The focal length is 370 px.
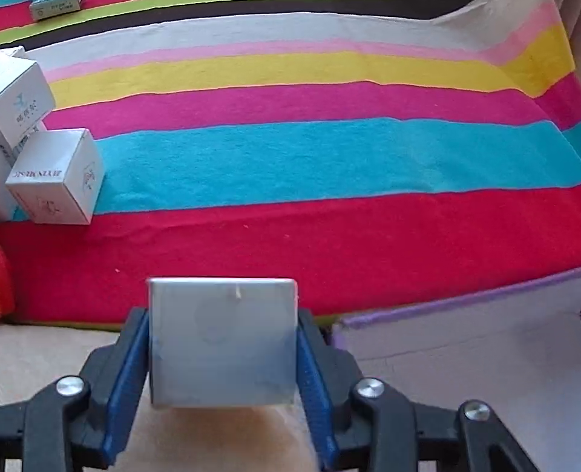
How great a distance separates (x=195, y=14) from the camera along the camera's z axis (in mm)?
316

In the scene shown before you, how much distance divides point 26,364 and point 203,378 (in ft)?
0.256

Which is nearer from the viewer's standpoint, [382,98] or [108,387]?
[108,387]

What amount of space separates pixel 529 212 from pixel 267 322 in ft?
0.663

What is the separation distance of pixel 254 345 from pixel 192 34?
0.958 feet

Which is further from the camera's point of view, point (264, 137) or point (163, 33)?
point (163, 33)

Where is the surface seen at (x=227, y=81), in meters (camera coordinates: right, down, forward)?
(-0.043, -0.113, 0.254)

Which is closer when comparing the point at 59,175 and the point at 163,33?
the point at 59,175

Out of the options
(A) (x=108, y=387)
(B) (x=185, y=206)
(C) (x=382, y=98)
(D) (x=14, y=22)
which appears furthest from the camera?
(D) (x=14, y=22)

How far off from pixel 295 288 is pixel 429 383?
9.3cm

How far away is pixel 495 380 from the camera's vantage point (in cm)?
15.7

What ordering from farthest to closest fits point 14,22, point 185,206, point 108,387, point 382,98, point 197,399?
point 14,22 > point 382,98 > point 185,206 > point 197,399 > point 108,387

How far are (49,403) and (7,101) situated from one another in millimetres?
162

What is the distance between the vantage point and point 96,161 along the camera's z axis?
0.186 m

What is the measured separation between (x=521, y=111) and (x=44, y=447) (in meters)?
0.359

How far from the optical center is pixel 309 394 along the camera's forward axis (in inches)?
3.50

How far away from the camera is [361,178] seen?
21.4 centimetres

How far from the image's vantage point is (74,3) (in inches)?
12.79

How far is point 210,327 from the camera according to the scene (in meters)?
0.104

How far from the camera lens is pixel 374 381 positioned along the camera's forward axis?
0.084 metres

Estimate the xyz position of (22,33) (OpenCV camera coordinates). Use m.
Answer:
(-0.309, -0.246, 0.312)

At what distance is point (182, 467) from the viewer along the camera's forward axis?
0.100 m

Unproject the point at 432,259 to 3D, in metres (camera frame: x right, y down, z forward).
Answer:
(0.076, 0.013, 0.190)
